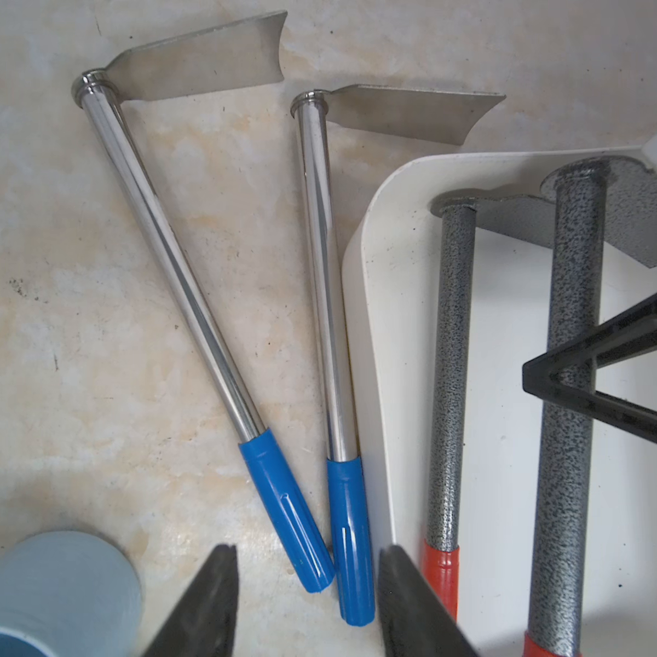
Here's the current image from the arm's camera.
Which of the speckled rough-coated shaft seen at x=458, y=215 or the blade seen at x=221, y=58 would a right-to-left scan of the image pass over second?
The blade.
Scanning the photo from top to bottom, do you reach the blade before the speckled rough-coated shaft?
Yes.
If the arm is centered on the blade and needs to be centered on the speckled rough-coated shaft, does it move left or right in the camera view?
Right.
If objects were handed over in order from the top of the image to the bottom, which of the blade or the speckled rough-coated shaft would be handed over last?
The speckled rough-coated shaft.
